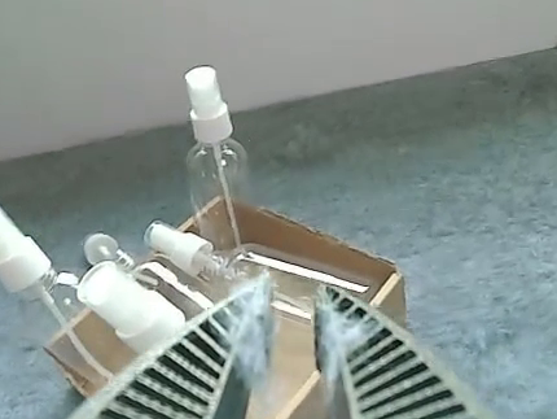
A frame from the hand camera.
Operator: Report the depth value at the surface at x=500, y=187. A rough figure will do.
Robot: 0.40 m
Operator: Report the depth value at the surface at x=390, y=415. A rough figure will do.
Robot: 0.09 m
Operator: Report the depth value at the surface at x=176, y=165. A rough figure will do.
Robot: 0.51 m
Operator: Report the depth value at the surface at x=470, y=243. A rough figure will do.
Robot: 0.37 m
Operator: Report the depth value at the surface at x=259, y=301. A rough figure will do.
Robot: 0.12 m
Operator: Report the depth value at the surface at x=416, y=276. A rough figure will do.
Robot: 0.36 m
